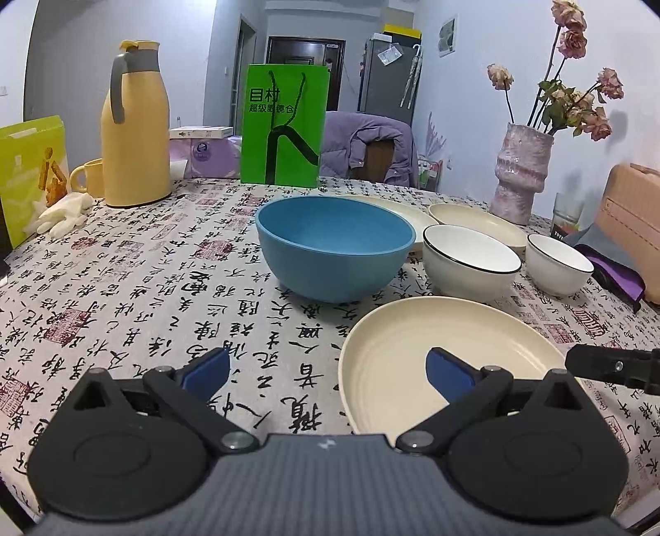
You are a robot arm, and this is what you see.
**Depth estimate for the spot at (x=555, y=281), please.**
Roughly 33 centimeters.

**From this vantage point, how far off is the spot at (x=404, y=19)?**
Roughly 274 centimeters.

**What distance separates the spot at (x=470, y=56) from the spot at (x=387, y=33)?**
Roughly 158 centimeters.

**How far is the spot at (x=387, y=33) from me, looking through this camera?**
Roughly 251 centimeters.

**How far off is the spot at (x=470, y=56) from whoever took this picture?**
Roughly 148 centimeters.

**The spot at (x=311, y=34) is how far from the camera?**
Roughly 374 centimeters.

